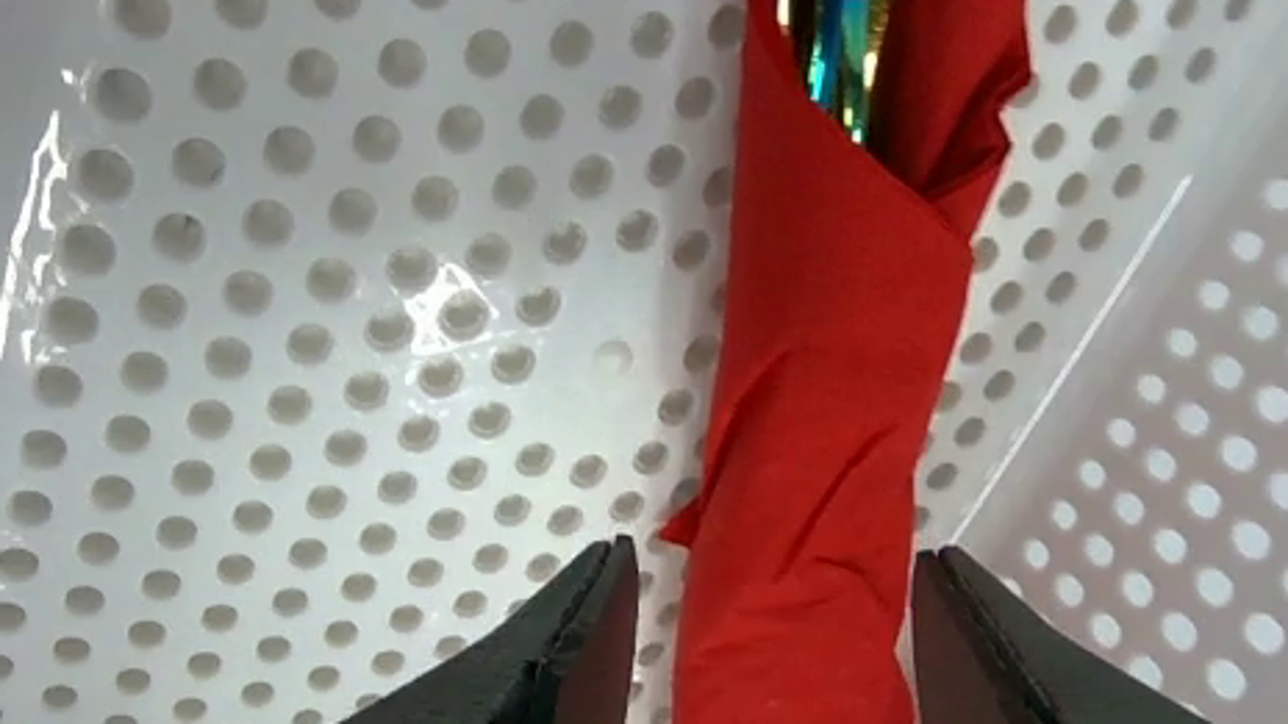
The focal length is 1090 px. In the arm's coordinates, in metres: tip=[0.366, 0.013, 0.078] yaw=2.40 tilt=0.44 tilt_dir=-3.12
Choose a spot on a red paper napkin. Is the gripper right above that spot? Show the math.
Red paper napkin: at (853, 248)
Spot straight below the gripper: (661, 353)
Gap right in the picture: about 0.026 m
Gap up in the picture: about 0.028 m
Picture right, in the arm's axes = (cos(yaw), sin(yaw)) = (cos(2.40), sin(2.40)) = (-0.737, 0.675)
Picture up, in the arm's axes = (-sin(yaw), cos(yaw)) = (-0.675, -0.737)
Move = gap right * picture right + gap up * picture up = 0.026 * (-0.737, 0.675) + 0.028 * (-0.675, -0.737) = (-0.038, -0.003) m
New position = tip + move = (0.366, 0.013) + (-0.038, -0.003) = (0.328, 0.010) m
Length of the move = sqrt((-0.038)^2 + (-0.003)^2) = 0.038 m
Lined up (within 0.02 m)? 0.038 >= 0.02, so no
